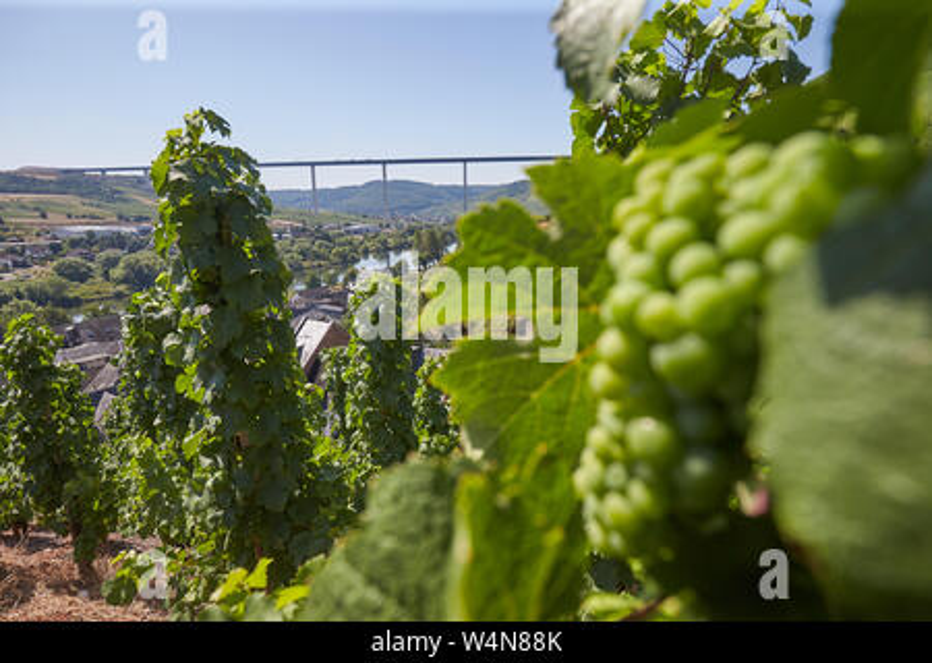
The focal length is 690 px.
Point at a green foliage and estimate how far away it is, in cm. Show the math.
Location: (220, 388)
Opposite edges: (199, 110), (237, 562)
Size in the image = √((237 − 199)² + (562 − 110)²) = 454 px
Physical size ≈ 210.0 cm
Depth = focal length × physical size / size in the image = 690 × 210.0 / 454 = 319.2 cm
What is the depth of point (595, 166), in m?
1.904
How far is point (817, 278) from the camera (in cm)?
181.7
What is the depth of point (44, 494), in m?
4.584
